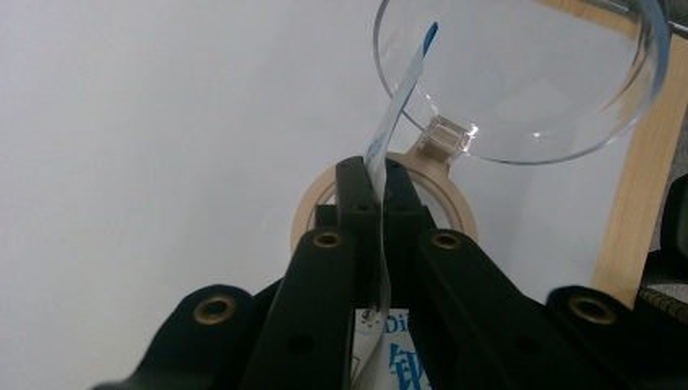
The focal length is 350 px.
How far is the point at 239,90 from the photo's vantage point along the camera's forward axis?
0.264m

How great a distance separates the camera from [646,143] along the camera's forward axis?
0.889ft

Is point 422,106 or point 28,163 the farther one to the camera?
point 28,163

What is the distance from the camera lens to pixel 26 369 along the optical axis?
0.223 metres

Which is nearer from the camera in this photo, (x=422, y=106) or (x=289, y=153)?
(x=422, y=106)

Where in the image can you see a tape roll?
(309, 213)

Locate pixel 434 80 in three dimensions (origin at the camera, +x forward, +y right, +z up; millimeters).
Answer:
(267, 68, 87)

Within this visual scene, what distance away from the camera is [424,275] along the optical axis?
0.073 meters

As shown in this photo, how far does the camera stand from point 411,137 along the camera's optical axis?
0.257 m

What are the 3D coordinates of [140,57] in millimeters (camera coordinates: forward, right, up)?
(269, -157, 106)

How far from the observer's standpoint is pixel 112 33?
273 mm

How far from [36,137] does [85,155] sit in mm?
40

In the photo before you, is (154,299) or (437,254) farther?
(154,299)

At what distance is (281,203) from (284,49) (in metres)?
0.121

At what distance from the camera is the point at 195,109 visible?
0.260 m

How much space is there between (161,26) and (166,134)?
90 mm

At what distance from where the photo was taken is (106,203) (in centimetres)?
24.5

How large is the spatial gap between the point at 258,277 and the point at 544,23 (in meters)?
0.291
